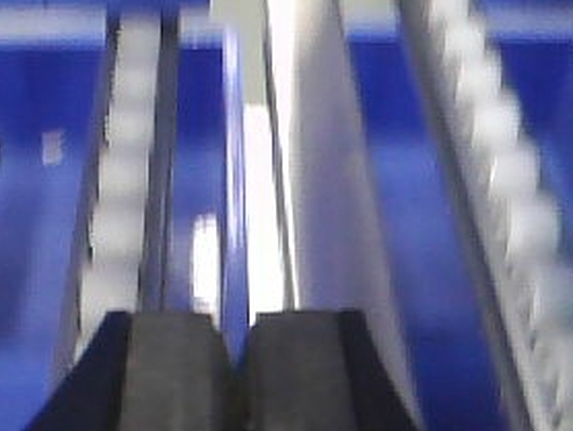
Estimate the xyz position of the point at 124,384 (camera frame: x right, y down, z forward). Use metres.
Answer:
(-0.017, 0.017, 0.106)

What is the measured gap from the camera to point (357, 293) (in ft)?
1.665

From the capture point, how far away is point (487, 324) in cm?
43.6

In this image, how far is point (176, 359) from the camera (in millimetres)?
111

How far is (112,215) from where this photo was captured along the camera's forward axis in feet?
1.449

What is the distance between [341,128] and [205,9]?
0.330 feet

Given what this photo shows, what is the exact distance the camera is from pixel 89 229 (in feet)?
1.466

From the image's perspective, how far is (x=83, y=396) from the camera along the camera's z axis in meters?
0.102

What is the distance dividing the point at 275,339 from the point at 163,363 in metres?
0.012

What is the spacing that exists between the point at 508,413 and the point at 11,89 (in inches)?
34.64

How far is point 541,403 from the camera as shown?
1.286ft

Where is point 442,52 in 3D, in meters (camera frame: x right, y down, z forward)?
(0.085, -0.089, 0.558)

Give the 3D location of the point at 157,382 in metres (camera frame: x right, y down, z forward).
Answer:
(-0.013, 0.017, 0.107)

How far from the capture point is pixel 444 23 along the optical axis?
0.573 metres

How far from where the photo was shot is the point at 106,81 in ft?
1.760
